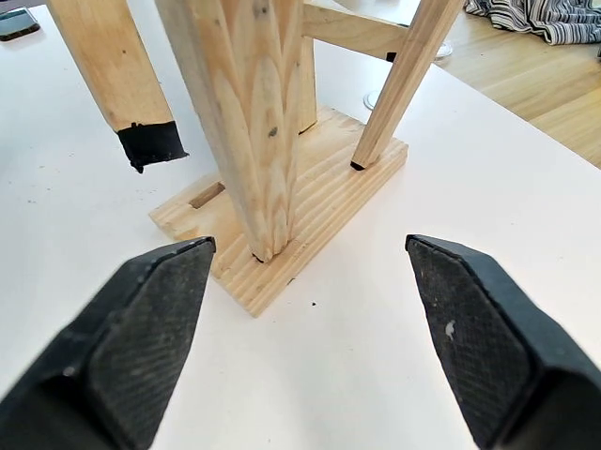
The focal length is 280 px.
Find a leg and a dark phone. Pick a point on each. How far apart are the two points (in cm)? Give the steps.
Leg: at (435, 18), depth ≈ 17.7 cm
Dark phone: at (17, 22), depth ≈ 57.5 cm
Difference across the image ≈ 76.0 cm
Depth difference = 57.5 − 17.7 = 39.8 cm
Straight-line distance = √(difference across the image² + depth difference²) = √(76.0² + 39.8²) = 85.8 cm
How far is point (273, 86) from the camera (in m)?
0.107
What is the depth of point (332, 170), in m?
0.294
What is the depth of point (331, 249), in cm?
26.5
